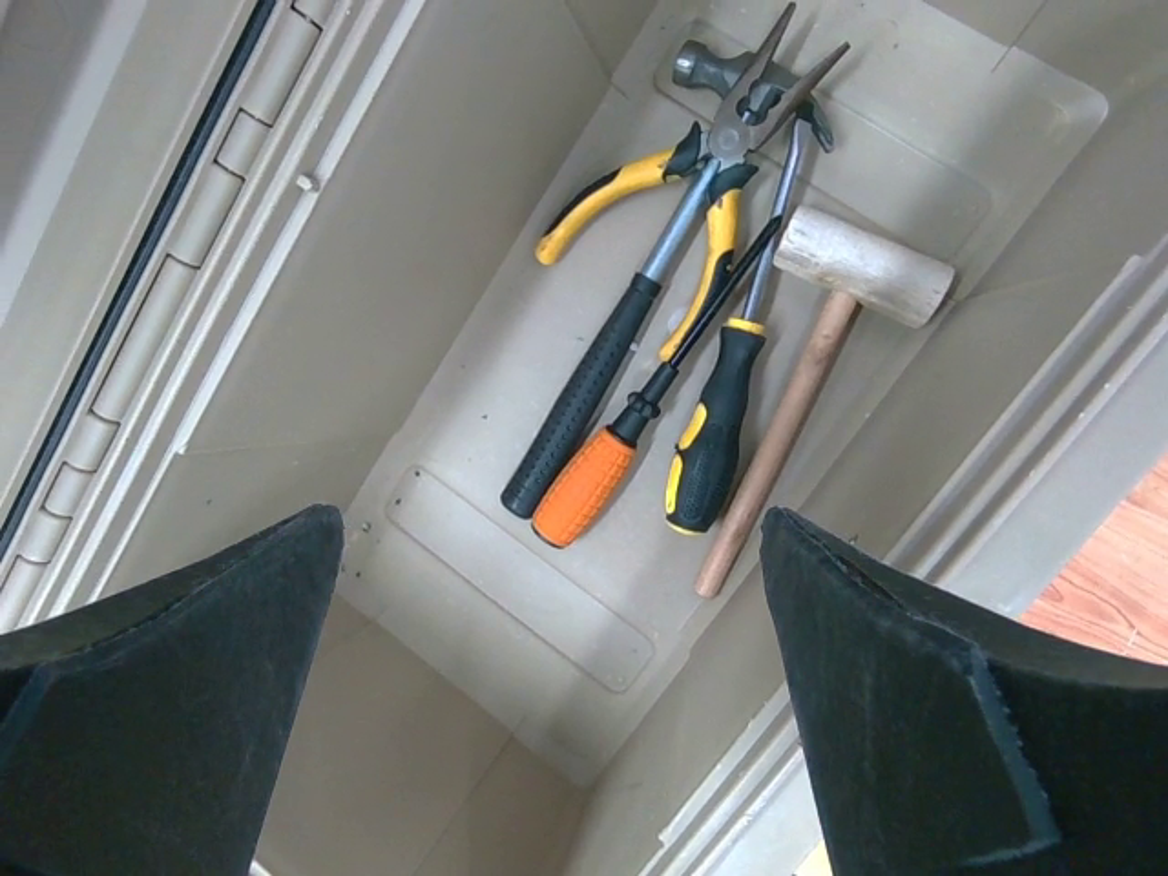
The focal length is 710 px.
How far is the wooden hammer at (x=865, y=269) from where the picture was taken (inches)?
11.9 inches

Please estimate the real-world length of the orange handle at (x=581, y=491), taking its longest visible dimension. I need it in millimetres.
62 millimetres

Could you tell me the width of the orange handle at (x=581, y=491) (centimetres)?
2.6 centimetres

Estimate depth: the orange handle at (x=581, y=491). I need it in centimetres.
34.4 centimetres

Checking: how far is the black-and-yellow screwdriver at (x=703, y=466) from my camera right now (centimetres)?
32.3 centimetres

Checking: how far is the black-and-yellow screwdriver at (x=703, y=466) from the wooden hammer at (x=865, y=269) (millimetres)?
110 millimetres

